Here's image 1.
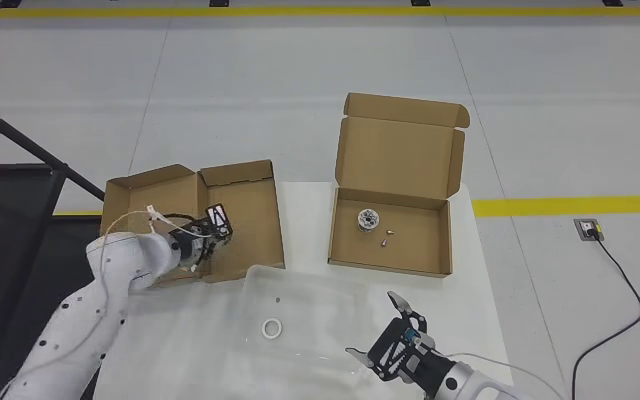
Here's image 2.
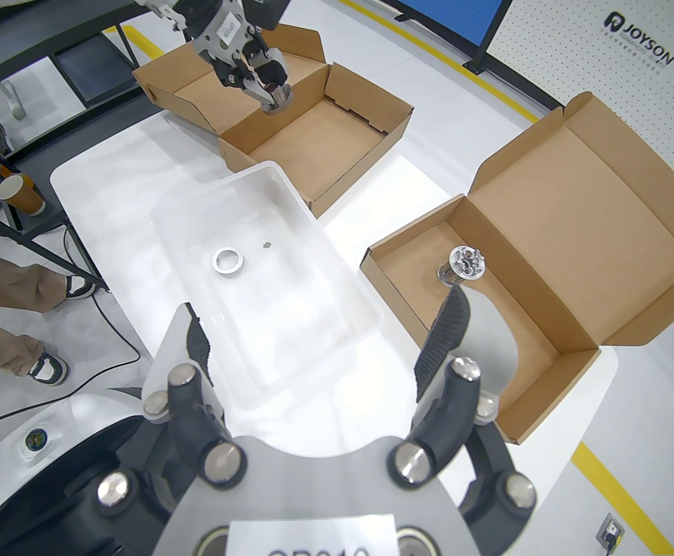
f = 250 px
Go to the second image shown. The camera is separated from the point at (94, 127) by 29.3 in.
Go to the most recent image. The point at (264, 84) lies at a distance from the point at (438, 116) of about 51.7 in.
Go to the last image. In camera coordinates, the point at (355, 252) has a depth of 17.6 in.
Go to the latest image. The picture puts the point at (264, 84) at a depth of 14.9 in.
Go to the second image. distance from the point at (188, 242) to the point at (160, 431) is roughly 16.2 in
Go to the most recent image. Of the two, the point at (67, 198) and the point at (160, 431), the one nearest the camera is the point at (160, 431).
